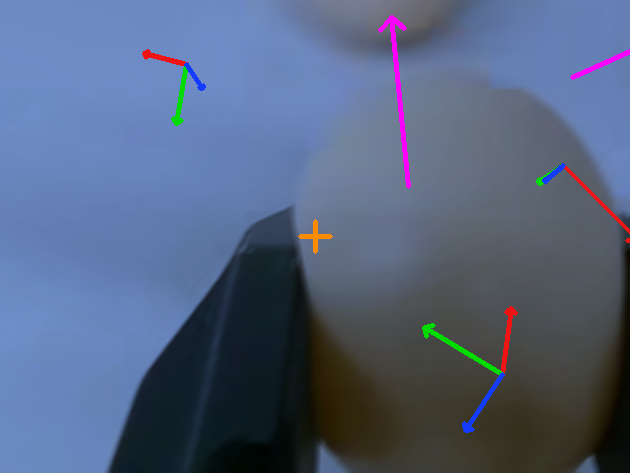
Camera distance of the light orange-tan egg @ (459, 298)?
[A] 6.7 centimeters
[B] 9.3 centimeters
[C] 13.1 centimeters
[A] 6.7 centimeters

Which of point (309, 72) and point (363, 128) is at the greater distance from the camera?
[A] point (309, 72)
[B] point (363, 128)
[A] point (309, 72)

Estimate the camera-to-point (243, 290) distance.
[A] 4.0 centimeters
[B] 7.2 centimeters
[B] 7.2 centimeters

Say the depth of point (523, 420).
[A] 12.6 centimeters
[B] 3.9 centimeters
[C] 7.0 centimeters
[C] 7.0 centimeters

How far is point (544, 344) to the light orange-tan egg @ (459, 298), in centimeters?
0.9 centimeters

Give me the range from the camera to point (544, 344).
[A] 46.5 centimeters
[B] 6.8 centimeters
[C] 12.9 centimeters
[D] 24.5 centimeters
[B] 6.8 centimeters

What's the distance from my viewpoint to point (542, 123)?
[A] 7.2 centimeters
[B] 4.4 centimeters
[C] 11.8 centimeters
[A] 7.2 centimeters

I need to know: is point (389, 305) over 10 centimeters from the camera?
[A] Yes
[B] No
[B] No

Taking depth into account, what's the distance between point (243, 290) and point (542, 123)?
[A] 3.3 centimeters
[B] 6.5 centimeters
[A] 3.3 centimeters

